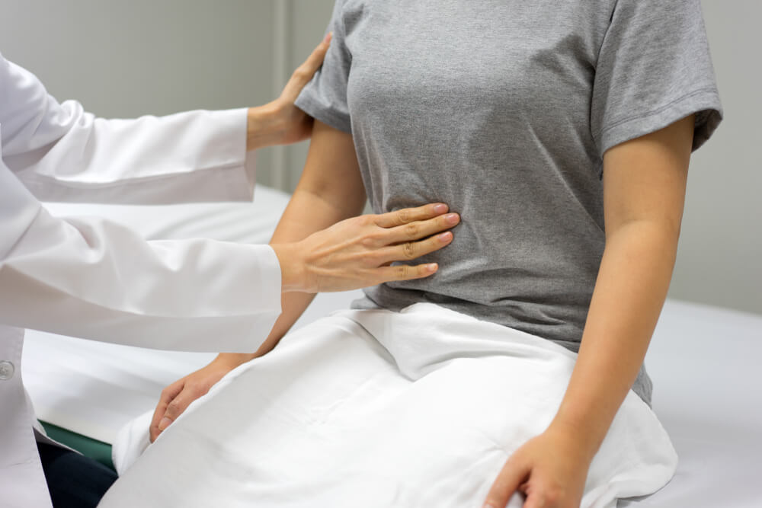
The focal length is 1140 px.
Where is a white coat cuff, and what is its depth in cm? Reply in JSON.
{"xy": [265, 292], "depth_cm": 132.8}
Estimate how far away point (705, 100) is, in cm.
120.8
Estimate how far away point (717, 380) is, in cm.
172.8
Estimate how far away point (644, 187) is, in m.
1.248
